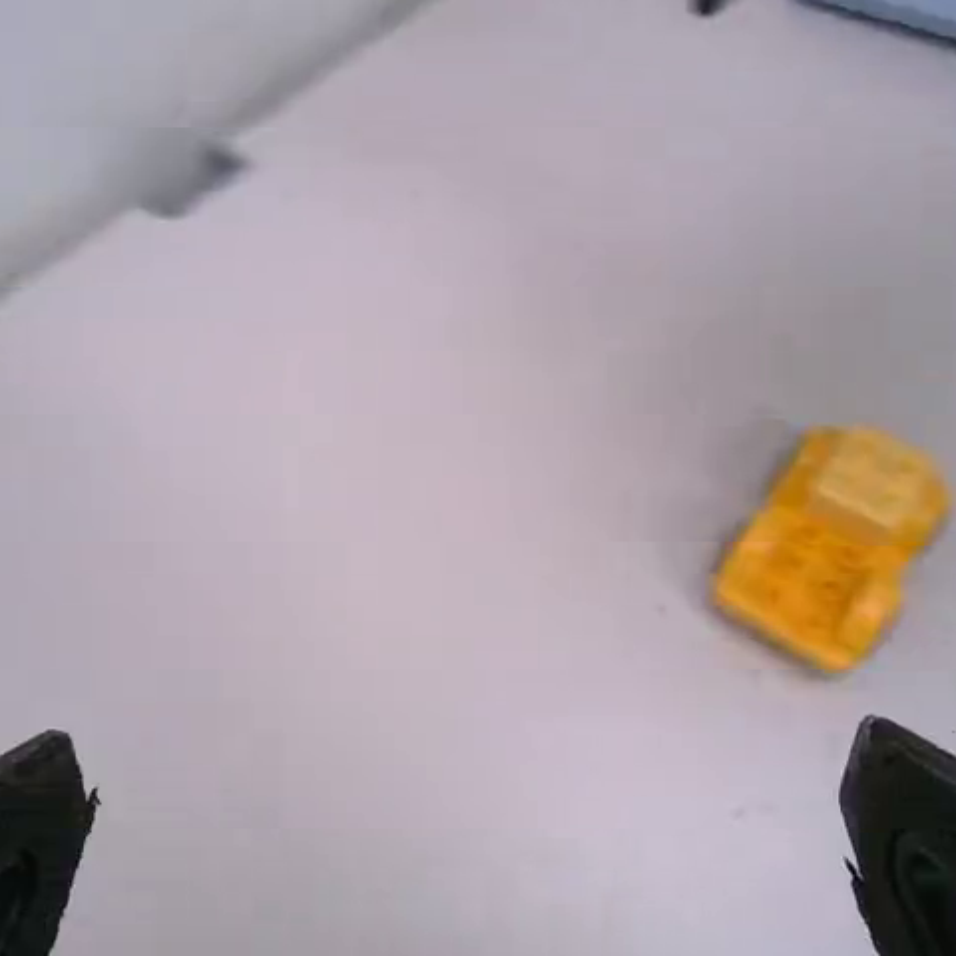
**Suppose you drive the end effector forward by 9 in. Would you still come up short of the vehicle?
1) Yes 2) No**
2

**Must the jaws be moved left so they line up with the vehicle?
1) No 2) Yes**
1

